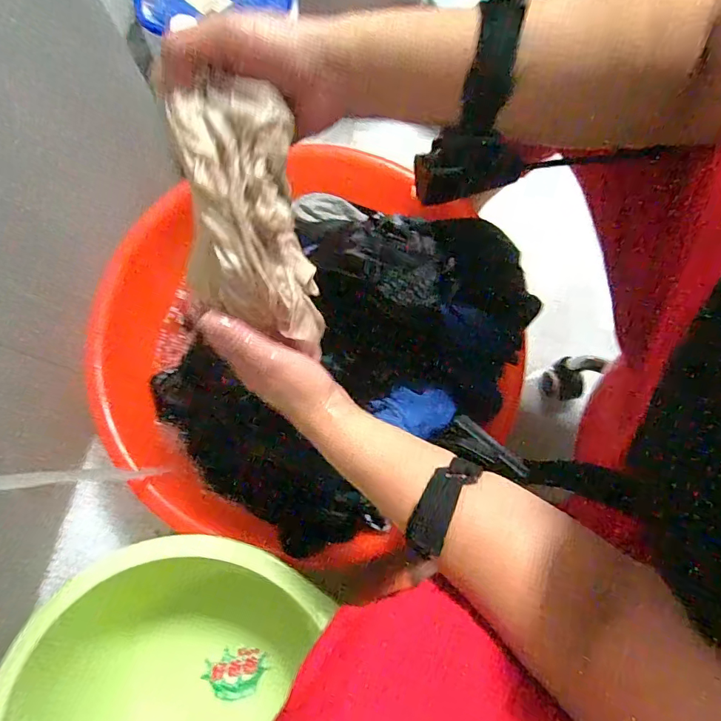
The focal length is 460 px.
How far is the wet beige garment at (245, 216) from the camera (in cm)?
31.5
